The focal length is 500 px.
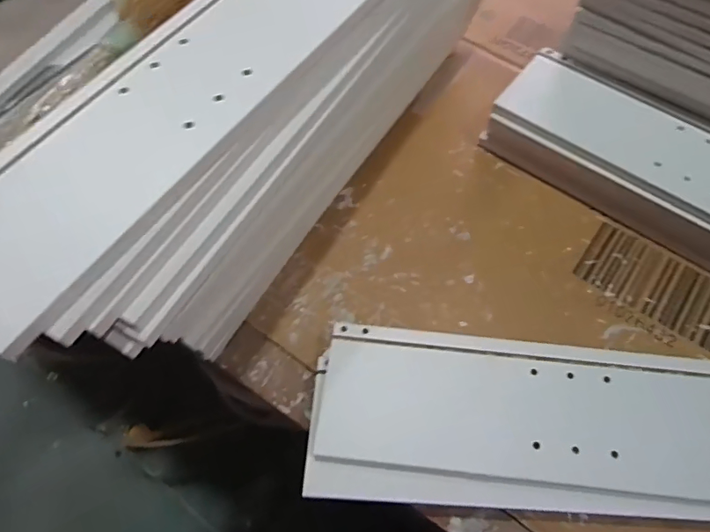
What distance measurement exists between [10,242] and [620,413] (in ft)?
1.554

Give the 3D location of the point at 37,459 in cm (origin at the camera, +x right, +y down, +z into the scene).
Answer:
(-72.5, 44.6, 117.7)

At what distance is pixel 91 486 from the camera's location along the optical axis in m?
1.196

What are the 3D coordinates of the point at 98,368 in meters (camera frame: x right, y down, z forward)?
(-0.620, 0.251, 1.249)

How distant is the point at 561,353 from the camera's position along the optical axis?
1.454ft

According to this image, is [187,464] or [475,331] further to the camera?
[187,464]

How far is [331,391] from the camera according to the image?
1.451ft

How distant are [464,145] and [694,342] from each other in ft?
1.076

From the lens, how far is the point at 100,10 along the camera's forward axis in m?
0.744

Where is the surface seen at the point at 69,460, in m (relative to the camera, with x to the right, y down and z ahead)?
(-0.662, 0.456, 1.194)

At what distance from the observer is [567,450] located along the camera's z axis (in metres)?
0.403

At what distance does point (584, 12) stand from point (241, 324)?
0.498m

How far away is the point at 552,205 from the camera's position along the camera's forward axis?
56.4 cm

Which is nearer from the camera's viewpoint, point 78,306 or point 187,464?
point 78,306

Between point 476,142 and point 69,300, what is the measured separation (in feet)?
1.539

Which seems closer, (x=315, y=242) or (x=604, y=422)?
(x=604, y=422)

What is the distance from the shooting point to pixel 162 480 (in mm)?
1152

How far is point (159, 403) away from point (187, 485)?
23.5cm

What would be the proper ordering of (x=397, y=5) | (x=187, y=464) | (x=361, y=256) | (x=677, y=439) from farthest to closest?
(x=187, y=464) > (x=361, y=256) > (x=397, y=5) > (x=677, y=439)

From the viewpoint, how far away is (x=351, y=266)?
53.8cm

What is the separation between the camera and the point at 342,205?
1.902 ft

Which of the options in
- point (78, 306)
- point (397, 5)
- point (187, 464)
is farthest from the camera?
point (187, 464)

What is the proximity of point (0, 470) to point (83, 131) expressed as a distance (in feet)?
3.716
